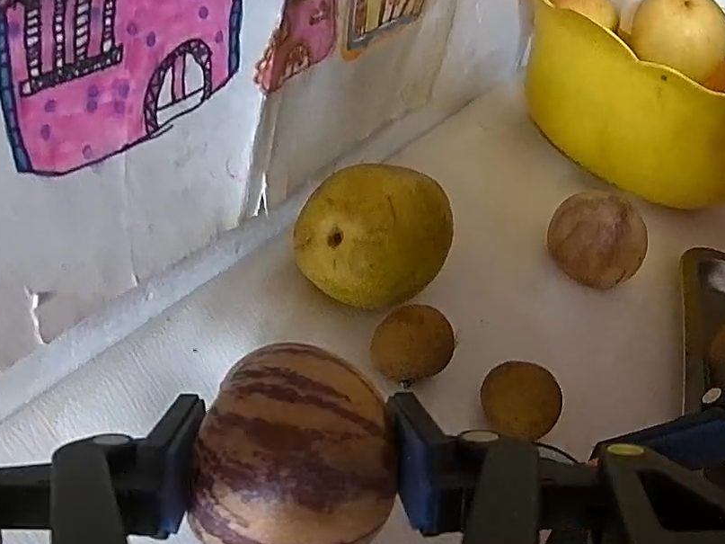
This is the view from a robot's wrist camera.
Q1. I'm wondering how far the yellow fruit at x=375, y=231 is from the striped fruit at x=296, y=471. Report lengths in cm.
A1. around 12.0 centimetres

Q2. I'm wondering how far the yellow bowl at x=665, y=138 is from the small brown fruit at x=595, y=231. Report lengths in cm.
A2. around 9.8 centimetres

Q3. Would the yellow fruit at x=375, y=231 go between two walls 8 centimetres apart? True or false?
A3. true

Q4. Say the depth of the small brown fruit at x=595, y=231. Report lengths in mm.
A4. around 287 millimetres

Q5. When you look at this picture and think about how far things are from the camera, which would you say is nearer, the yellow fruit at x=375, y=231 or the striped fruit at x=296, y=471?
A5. the striped fruit

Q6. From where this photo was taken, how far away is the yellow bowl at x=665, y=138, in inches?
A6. around 13.0 inches

